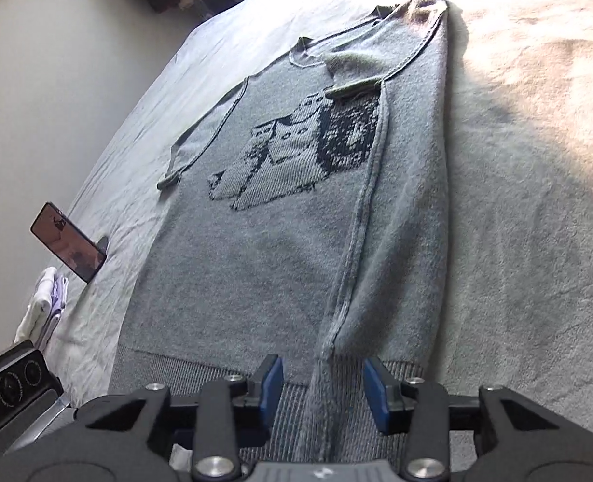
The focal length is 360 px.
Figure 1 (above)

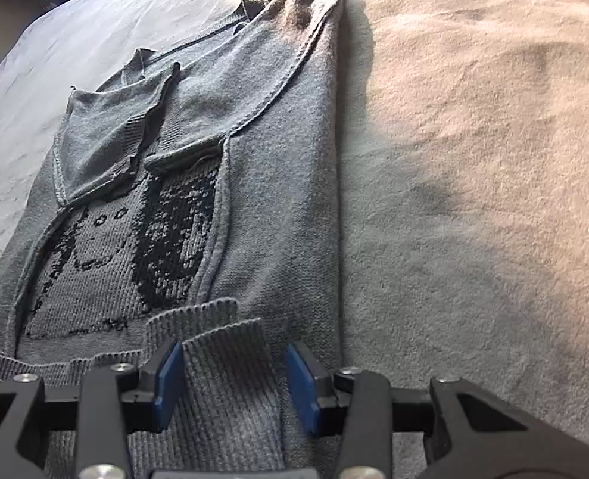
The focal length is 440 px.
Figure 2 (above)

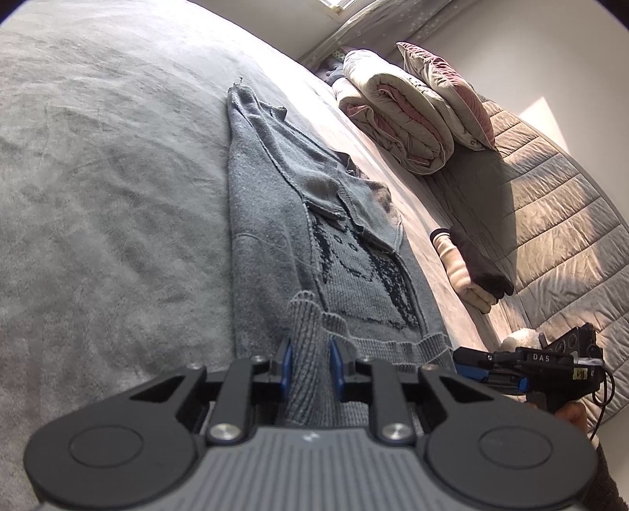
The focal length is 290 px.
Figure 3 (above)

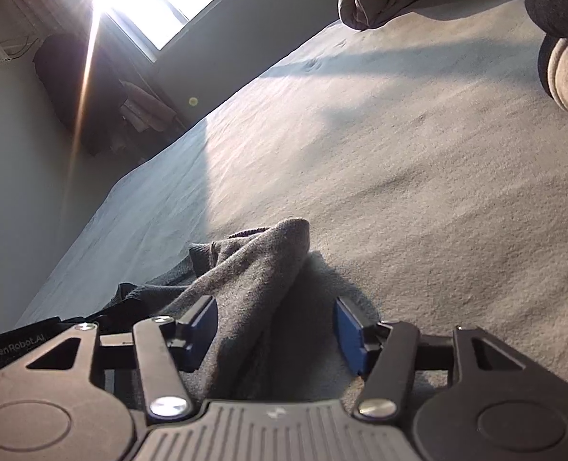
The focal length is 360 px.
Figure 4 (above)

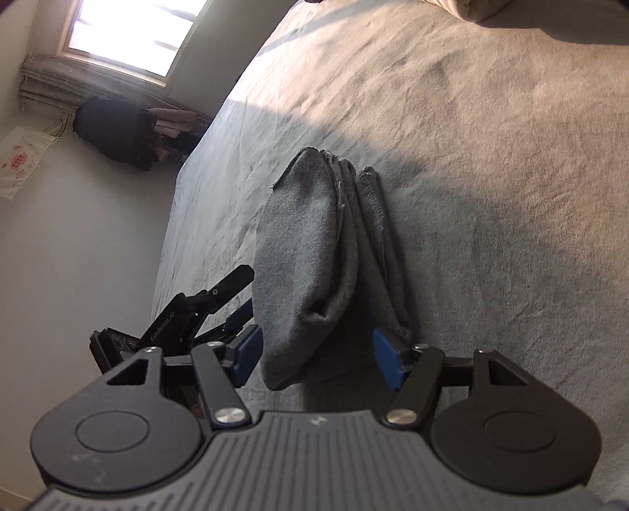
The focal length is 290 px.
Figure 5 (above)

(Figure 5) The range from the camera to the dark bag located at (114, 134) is 1.899 meters.
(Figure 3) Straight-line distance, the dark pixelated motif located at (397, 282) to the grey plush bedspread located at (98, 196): 0.297 meters.
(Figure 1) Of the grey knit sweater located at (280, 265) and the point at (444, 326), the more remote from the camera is the grey knit sweater located at (280, 265).
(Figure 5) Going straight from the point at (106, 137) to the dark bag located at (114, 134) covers 0.090 meters.
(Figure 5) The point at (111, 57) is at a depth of 1.686 meters.
